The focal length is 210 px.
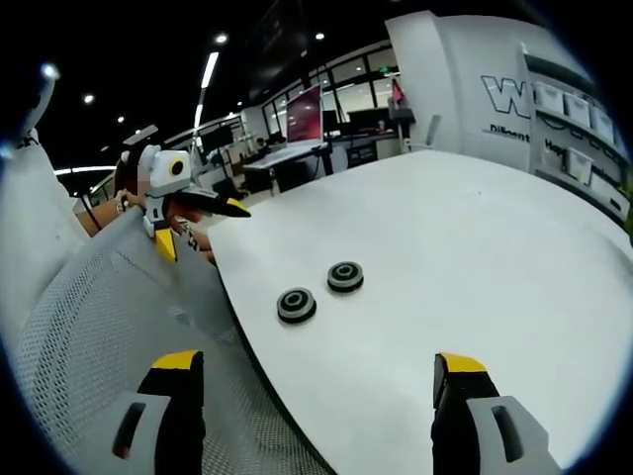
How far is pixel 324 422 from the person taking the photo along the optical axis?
12.5cm

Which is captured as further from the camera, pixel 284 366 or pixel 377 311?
pixel 377 311

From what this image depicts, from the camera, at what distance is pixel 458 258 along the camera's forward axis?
236 millimetres

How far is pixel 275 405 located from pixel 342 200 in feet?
1.365

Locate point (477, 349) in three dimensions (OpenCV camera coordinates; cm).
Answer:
(14.6, 9.3, 13.7)

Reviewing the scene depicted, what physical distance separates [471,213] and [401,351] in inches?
12.17

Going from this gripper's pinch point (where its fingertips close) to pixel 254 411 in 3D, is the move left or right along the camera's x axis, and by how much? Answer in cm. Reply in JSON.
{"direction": "left", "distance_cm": 6.1}

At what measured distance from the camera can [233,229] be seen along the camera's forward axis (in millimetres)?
469

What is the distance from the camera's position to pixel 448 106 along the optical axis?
1.349 m

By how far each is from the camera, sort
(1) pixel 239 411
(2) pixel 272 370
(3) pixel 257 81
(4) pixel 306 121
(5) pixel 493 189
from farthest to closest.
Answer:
(3) pixel 257 81, (4) pixel 306 121, (5) pixel 493 189, (2) pixel 272 370, (1) pixel 239 411

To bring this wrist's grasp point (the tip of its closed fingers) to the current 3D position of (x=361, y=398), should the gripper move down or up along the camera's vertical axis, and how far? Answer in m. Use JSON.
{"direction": "down", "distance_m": 0.059}

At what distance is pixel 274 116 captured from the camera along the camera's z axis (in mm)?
4185

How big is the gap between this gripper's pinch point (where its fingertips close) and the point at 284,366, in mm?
80

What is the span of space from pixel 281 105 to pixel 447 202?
16.394 ft

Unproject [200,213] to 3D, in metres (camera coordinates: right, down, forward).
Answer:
(-0.205, -0.063, 0.316)

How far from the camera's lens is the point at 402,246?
0.285 m

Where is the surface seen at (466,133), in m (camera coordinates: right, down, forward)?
(1.323, -1.051, 1.322)

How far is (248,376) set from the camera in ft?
0.587

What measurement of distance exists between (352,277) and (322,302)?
1.73 inches

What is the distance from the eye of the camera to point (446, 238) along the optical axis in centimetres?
27.5

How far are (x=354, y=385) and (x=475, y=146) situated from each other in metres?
2.043

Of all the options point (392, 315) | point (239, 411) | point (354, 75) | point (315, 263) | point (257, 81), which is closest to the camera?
point (239, 411)

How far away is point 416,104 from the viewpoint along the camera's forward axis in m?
1.704

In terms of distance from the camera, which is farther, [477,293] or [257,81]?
[257,81]

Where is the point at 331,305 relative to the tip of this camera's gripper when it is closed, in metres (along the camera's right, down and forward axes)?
(0.010, 0.000, 0.103)

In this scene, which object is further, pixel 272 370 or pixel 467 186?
pixel 467 186

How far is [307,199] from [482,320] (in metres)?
0.460
